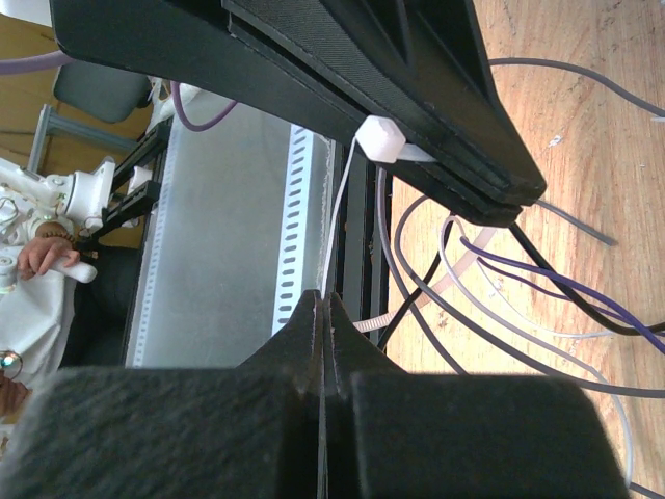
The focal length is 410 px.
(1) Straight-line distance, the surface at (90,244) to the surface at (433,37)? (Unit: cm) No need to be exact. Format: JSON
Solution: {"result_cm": 109}
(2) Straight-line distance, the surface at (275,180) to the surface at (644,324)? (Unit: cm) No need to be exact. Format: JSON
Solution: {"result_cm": 34}
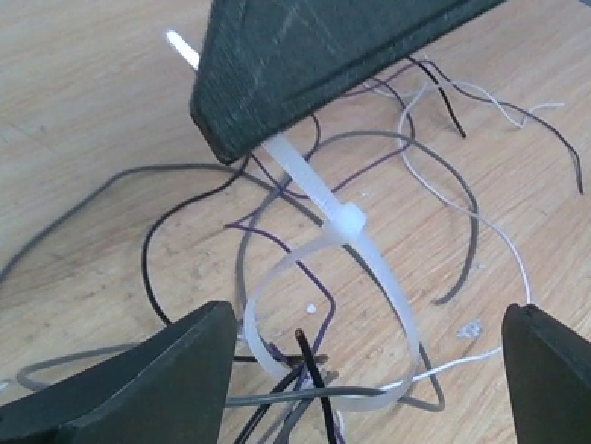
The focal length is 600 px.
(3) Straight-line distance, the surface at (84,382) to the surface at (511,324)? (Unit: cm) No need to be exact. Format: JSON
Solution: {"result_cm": 9}
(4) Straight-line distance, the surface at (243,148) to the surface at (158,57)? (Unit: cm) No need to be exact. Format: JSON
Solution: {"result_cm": 35}
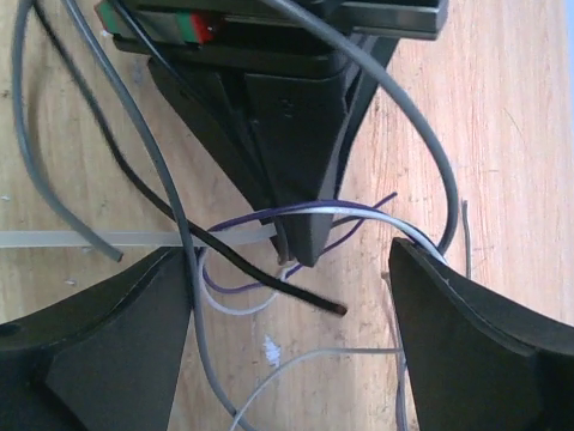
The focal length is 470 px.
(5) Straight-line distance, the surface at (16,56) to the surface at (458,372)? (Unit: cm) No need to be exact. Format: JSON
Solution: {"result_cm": 15}
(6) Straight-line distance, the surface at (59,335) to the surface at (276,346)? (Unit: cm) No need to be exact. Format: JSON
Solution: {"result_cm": 14}
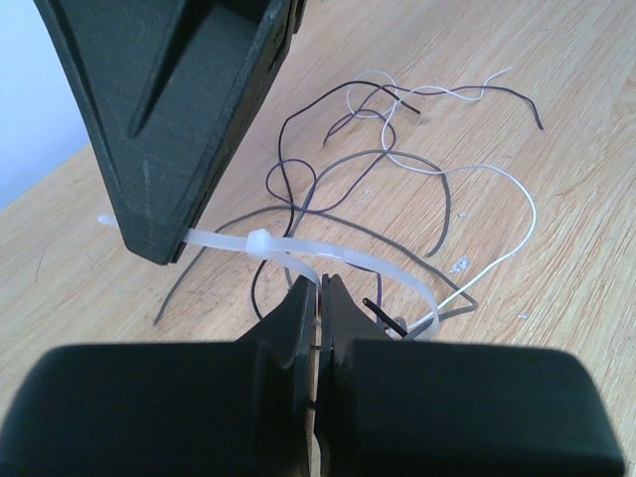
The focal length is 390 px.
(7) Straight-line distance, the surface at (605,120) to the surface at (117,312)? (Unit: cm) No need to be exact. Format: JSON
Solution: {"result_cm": 44}
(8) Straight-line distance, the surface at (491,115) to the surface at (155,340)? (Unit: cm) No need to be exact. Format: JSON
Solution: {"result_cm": 35}
